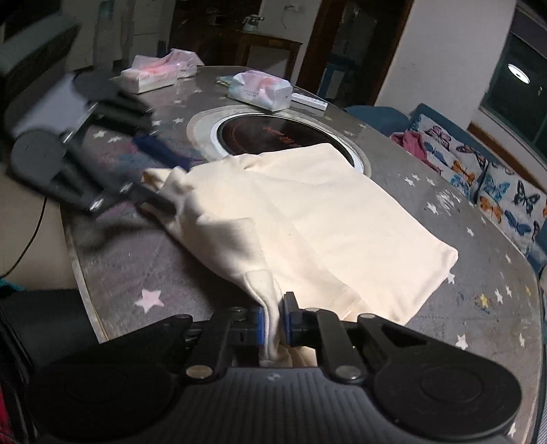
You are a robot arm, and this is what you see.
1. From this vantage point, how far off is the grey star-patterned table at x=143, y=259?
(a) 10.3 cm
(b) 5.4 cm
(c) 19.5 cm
c
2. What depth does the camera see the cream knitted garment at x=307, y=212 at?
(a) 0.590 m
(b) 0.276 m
b
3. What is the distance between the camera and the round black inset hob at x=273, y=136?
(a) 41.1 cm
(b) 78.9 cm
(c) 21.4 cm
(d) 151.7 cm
a
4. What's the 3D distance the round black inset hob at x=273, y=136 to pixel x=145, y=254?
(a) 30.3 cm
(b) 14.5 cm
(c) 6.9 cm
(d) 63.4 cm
a
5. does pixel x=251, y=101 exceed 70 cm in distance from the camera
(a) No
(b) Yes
a
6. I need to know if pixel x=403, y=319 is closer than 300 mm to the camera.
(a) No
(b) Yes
b
